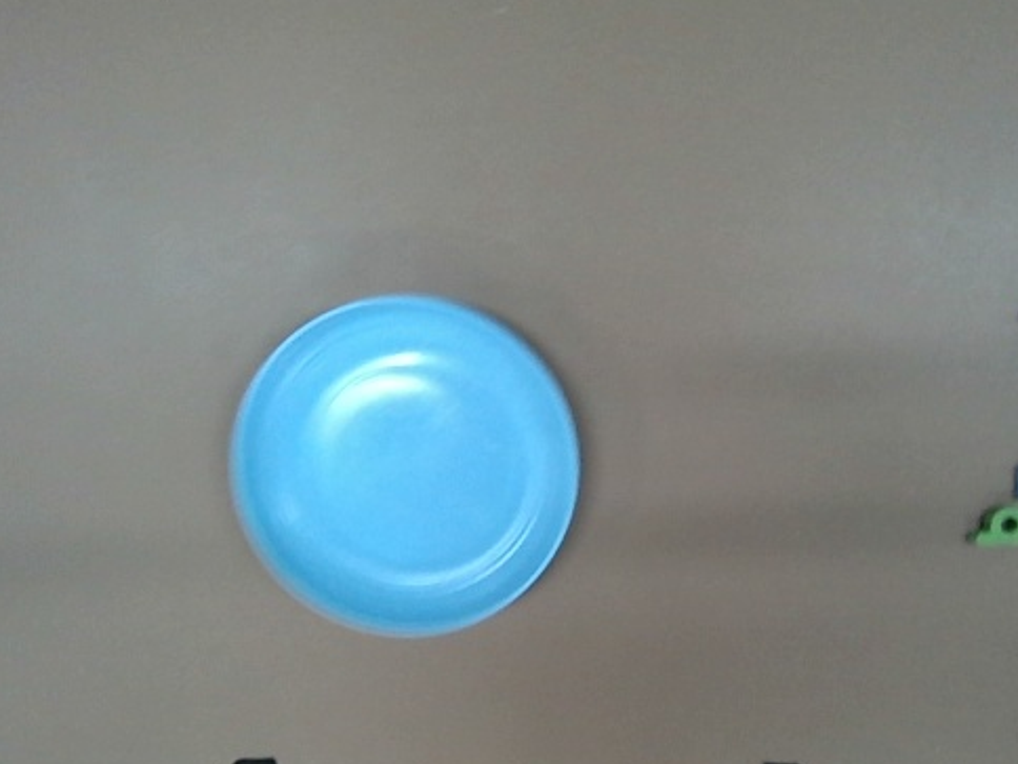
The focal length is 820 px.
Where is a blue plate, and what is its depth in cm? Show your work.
Pixel: (406, 438)
Edges: (235, 422), (572, 506)
Apparent size = sqrt((572 - 235)^2 + (506 - 422)^2) = 347 px
Real size: about 20.0 cm
Depth = focal length * real size / apparent size = 820 * 20.0 / 347 = 47.3 cm
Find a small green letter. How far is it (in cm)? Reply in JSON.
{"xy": [1006, 523], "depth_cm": 52.1}
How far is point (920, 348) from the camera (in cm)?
49.4
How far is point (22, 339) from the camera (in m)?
0.47
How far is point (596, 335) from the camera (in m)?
0.48
